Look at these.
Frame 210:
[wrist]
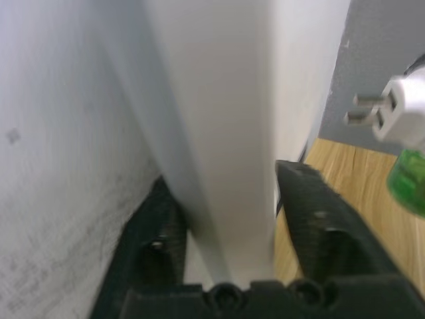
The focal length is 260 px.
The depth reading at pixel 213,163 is 2.4 inches.
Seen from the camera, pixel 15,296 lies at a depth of 2.8 inches.
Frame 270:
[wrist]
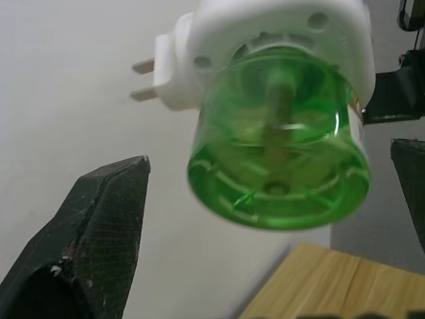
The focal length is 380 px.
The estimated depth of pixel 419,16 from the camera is 5.3 inches.
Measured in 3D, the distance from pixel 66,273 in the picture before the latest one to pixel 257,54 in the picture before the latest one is 3.3 inches.
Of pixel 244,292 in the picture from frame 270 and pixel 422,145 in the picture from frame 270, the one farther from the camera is pixel 244,292 in the picture from frame 270.
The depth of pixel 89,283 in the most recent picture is 2.7 inches.
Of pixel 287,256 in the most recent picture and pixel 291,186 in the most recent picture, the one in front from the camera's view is pixel 291,186 in the most recent picture.
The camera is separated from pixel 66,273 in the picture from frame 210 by 3.2 inches.
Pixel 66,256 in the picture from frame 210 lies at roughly 3.1 inches from the camera.
